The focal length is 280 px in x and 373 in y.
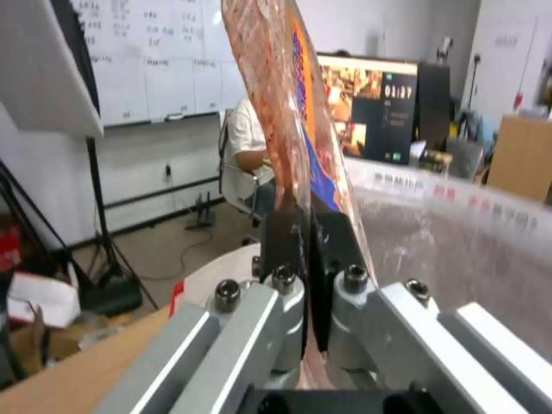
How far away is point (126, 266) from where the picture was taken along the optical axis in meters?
2.377

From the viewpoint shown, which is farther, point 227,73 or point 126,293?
point 227,73

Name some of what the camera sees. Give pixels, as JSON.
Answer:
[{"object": "box", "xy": [293, 115]}]

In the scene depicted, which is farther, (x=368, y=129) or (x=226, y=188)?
(x=226, y=188)

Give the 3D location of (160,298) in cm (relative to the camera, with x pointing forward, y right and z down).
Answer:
(212.3, -88.5, 51.7)

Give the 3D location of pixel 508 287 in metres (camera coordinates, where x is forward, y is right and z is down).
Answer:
(0.231, 0.193, 0.050)

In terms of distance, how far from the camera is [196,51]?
9.006 ft

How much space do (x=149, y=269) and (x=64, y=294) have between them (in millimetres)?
788

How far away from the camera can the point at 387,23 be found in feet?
13.462

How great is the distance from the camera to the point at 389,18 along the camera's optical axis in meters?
4.107

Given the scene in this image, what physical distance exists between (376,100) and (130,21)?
6.898 ft

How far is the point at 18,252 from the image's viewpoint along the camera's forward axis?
6.686 feet

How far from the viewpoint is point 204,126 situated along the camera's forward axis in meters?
3.106

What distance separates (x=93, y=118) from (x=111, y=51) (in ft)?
4.310

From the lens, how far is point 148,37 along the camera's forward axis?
2429 millimetres

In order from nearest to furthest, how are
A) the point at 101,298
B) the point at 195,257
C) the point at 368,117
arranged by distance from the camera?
the point at 368,117
the point at 101,298
the point at 195,257

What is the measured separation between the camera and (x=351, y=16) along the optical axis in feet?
12.013

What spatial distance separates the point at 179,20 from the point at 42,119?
1592 mm
